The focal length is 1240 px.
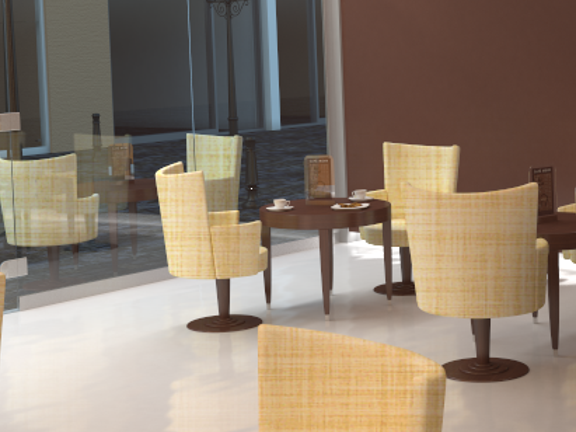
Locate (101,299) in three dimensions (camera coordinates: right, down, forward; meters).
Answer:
(-1.32, 0.58, 9.02)

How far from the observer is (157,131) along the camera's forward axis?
9.49m

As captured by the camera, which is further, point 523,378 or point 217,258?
point 217,258

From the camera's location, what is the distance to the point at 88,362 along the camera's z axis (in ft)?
23.7

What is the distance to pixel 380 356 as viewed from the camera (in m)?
3.11

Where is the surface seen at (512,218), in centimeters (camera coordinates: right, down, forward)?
(111, 1, 612)

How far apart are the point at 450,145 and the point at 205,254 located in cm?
317

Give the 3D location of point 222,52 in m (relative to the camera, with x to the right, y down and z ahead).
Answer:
(-0.53, -1.30, 9.90)

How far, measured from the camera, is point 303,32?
34.6 ft

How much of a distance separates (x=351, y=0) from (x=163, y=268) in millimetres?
2889

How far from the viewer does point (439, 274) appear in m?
6.28

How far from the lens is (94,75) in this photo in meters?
9.04

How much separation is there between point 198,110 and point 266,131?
0.77 metres

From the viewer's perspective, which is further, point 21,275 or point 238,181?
point 238,181

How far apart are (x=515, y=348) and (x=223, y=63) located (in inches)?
155

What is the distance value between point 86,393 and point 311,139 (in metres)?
4.60

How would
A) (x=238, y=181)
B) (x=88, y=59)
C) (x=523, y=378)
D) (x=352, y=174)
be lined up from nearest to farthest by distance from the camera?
(x=523, y=378) < (x=88, y=59) < (x=238, y=181) < (x=352, y=174)

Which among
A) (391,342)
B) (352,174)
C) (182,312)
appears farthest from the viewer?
(352,174)

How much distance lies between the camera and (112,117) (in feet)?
30.1

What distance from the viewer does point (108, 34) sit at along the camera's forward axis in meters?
9.10

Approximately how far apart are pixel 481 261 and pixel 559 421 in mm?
901

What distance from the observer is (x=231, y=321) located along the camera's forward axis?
7957mm

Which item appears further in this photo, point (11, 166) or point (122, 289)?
point (122, 289)
